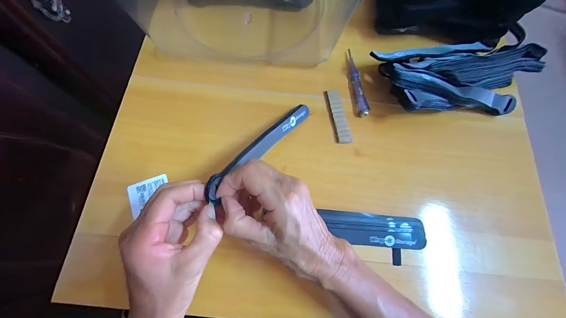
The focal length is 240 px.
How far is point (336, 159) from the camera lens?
34.2cm

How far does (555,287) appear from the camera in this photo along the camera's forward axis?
292mm

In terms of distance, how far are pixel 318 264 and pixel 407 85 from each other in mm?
257

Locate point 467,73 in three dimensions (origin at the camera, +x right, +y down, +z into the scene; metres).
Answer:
(0.265, -0.124, 0.351)

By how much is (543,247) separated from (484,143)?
15.0cm

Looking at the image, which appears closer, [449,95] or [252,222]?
[252,222]

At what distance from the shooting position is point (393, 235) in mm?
305

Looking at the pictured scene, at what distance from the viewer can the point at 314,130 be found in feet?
1.16

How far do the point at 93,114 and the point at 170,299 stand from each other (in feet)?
1.31

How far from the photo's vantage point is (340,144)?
0.34 meters

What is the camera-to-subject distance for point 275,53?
0.40m

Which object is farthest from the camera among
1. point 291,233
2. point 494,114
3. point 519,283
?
point 494,114

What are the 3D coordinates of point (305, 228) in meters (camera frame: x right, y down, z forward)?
(0.018, 0.058, 0.204)

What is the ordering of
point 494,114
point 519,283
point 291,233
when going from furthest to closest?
point 494,114 > point 519,283 > point 291,233

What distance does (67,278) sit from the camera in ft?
0.93

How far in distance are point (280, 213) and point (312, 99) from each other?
224mm

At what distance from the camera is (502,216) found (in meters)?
0.35

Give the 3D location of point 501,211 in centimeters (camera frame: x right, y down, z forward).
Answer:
(31.4, 7.6, 35.0)

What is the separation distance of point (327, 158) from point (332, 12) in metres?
0.26

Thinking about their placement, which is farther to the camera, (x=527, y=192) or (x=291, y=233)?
(x=527, y=192)

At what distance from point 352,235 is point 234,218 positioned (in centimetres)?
16.5

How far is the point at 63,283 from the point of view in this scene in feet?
0.92
